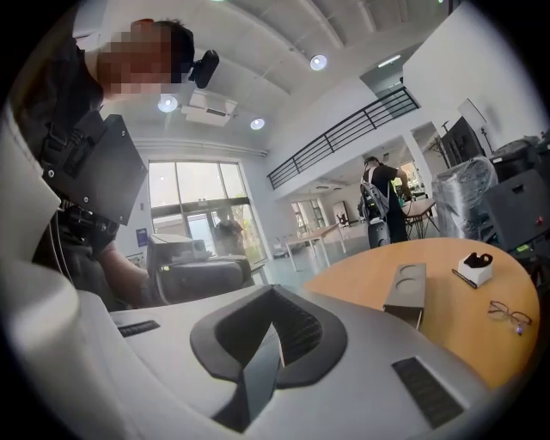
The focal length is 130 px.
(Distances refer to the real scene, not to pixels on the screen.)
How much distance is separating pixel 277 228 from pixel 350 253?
3534 mm

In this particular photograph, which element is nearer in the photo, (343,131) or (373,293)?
(373,293)

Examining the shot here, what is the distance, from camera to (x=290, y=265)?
149.43 inches

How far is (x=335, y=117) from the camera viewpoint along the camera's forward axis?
12.517 ft

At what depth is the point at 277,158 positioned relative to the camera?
6035mm

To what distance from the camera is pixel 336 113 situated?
147.57 inches

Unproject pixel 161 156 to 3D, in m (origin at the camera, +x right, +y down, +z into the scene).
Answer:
(-4.057, -2.181, 3.506)

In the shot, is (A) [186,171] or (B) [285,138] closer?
(A) [186,171]

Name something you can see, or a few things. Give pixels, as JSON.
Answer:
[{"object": "box", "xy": [404, 292]}]

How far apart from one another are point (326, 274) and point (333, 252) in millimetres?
3289

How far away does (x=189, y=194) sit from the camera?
4.134m

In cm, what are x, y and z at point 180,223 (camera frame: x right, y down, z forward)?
(-310.3, 21.1, 371.7)

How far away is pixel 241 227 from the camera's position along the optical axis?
17.139 ft

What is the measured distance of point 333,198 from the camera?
8304 millimetres

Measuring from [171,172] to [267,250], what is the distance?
4.899 m

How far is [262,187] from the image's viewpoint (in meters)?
6.124

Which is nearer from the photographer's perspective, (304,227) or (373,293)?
(373,293)

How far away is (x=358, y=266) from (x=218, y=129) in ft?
21.627
